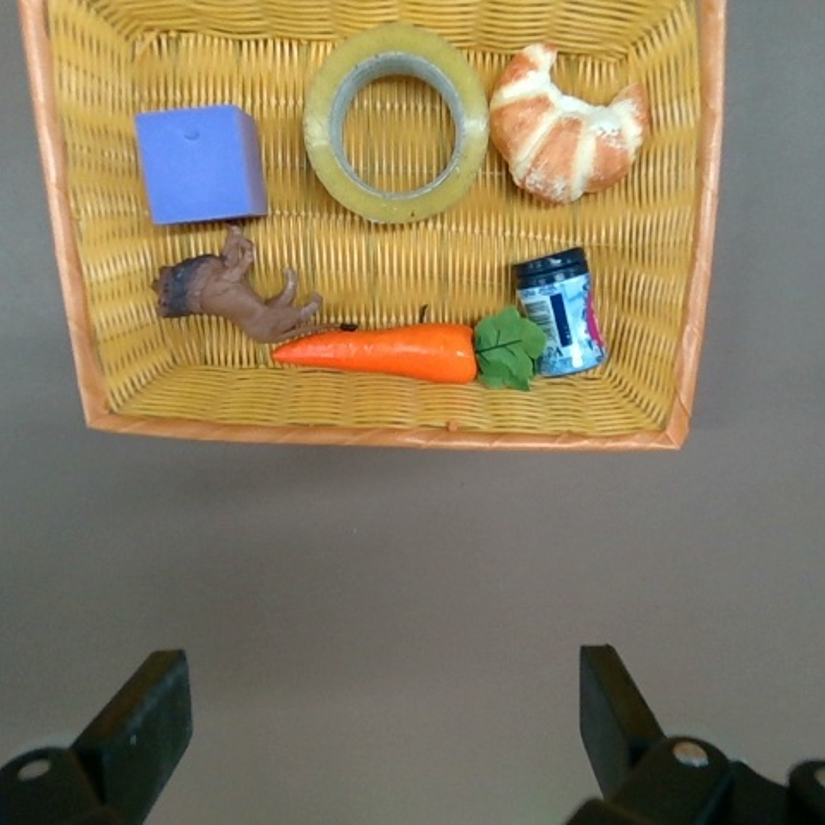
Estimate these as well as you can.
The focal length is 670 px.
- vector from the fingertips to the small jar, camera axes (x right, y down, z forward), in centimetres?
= (8.9, -14.3, 25.6)
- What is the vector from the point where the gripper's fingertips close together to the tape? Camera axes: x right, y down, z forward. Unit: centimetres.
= (-0.9, -27.8, 23.2)
